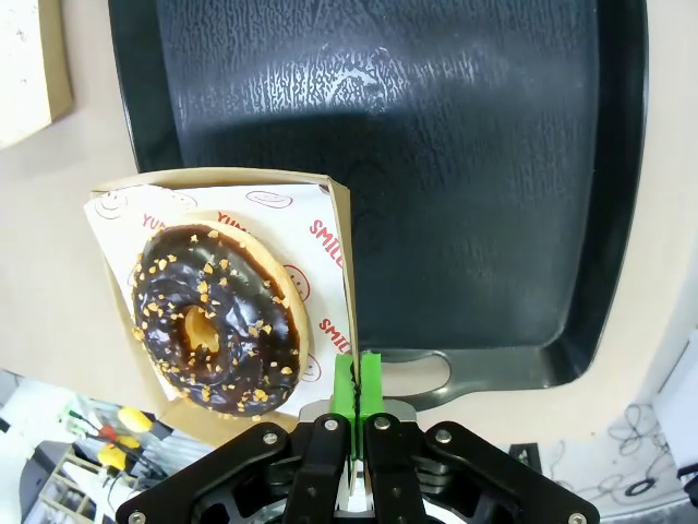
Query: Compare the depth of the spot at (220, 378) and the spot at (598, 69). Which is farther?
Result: The spot at (598, 69).
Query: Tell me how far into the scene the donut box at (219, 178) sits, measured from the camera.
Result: Around 5 in.
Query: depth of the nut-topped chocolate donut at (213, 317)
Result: Around 5 in.
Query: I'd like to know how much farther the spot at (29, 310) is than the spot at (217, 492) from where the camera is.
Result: Around 11 in.
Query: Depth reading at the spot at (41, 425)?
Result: Around 23 in.
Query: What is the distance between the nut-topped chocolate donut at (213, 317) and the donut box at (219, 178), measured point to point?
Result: Around 2 in.
